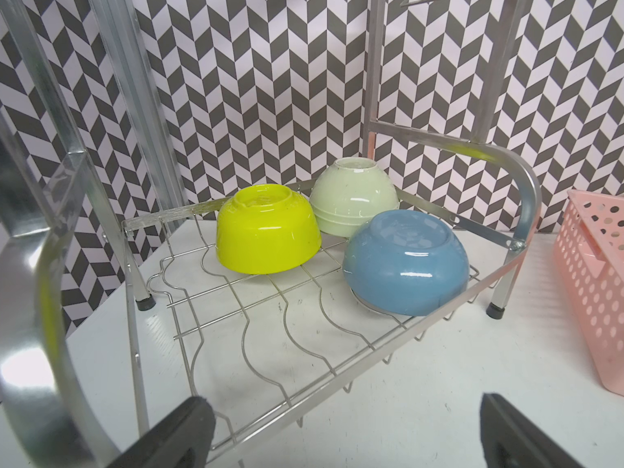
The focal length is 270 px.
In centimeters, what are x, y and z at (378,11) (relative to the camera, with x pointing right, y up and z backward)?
(8.4, 26.3, -34.8)

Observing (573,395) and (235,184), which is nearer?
(573,395)

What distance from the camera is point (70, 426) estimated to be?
0.267 ft

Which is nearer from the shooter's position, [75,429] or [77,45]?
[75,429]

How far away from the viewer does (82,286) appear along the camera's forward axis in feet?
1.150

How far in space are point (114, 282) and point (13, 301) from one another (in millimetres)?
377

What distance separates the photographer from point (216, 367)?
0.249m

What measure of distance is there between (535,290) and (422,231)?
21.1 cm

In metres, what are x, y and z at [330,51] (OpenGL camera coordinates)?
(0.026, 0.240, -0.389)

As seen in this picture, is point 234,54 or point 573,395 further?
point 234,54

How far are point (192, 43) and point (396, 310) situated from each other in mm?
426

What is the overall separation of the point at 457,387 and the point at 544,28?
437 millimetres

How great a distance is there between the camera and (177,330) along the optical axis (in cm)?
28.3

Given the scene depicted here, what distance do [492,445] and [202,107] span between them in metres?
0.486

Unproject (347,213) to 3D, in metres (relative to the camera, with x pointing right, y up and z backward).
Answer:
(0.041, 0.021, -0.310)

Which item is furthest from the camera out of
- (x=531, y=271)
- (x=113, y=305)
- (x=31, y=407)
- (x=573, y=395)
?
(x=531, y=271)

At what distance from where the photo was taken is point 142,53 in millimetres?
388

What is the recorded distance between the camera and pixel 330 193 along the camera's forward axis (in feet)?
1.044

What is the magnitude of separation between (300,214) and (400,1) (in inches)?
11.99

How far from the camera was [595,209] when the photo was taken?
1.204 ft

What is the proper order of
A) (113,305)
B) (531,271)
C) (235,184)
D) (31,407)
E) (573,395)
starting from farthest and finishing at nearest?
(235,184) → (531,271) → (113,305) → (573,395) → (31,407)

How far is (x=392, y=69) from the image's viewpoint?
394 mm

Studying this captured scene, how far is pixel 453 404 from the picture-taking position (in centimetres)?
22.3
